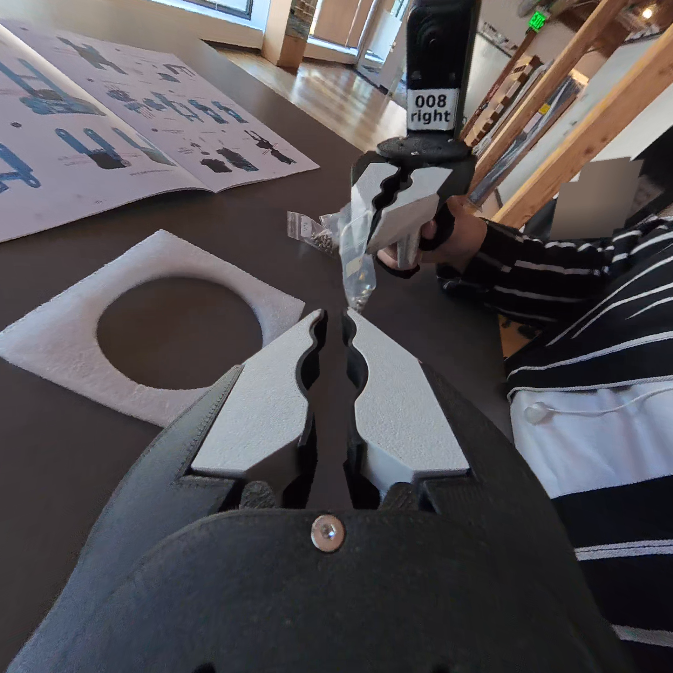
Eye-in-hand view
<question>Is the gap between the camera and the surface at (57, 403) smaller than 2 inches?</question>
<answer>No.</answer>
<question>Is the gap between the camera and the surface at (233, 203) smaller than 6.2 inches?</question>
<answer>No.</answer>
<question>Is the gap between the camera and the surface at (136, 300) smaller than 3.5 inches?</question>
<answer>No.</answer>
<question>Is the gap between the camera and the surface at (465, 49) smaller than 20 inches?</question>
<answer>Yes.</answer>
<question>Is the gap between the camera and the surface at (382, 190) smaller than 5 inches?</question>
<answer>No.</answer>
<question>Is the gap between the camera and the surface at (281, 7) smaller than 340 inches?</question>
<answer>Yes.</answer>
